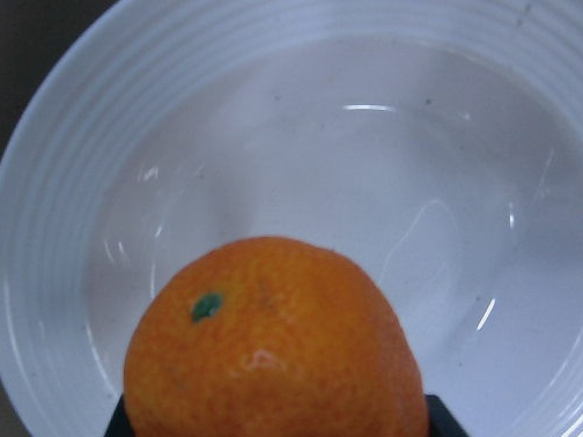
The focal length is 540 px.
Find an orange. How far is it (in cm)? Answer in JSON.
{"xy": [274, 400], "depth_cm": 11.5}
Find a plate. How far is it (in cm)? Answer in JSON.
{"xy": [388, 115], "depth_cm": 15.7}
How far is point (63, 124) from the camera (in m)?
0.139
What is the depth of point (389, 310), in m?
0.159
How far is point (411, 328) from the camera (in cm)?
19.8
